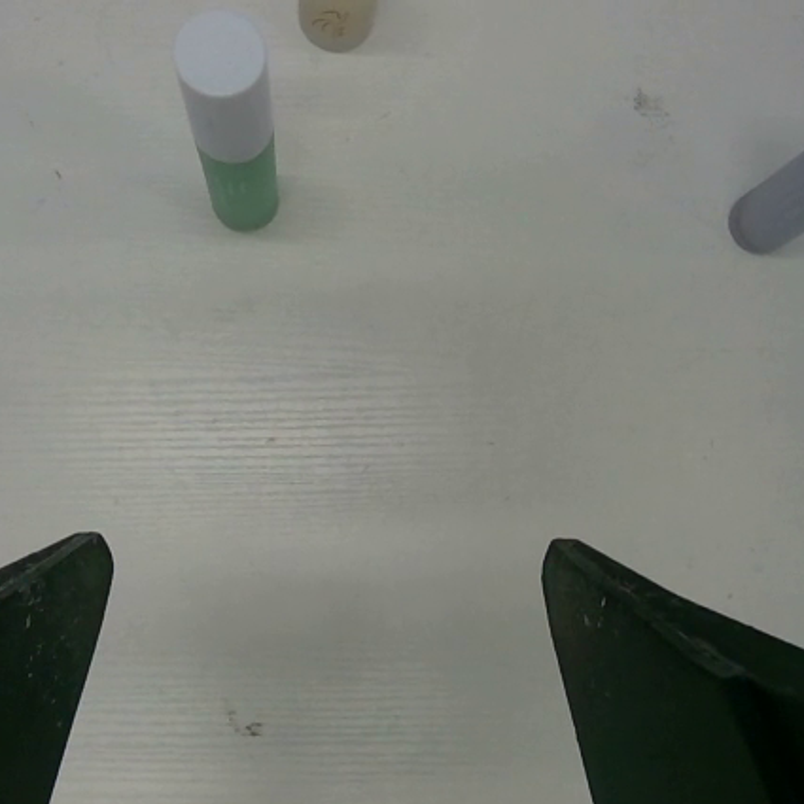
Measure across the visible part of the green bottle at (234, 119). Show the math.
Real span ~ 2.8 cm
Edges: (189, 124), (270, 116)
Span in pixels = sqrt((270 - 189)**2 + (124 - 116)**2) = 81 px
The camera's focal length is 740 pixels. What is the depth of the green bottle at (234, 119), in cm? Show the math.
Depth = focal length * real span / span in pixels = 740 * 2.8 / 81 = 25.6 cm
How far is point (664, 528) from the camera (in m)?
0.349
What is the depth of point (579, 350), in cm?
35.2
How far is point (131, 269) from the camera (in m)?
0.339
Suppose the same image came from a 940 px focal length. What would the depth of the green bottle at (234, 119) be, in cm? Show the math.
Depth = focal length * real span / span in pixels = 940 * 2.8 / 81 = 32.5 cm
